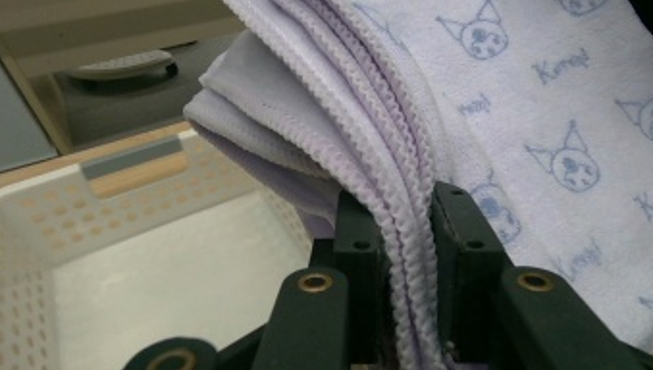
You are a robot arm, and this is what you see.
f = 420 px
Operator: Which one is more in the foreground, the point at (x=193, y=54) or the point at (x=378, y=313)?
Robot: The point at (x=378, y=313)
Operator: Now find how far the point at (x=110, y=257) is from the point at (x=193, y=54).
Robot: 71.8 in
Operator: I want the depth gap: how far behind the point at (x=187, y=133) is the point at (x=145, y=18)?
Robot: 37.0 in
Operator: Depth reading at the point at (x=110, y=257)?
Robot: 15.1 in
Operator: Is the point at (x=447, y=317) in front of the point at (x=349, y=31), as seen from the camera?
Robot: Yes
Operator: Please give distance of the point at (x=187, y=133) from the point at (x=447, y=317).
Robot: 13.4 in
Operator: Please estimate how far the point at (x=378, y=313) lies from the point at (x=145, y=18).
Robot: 57.4 in
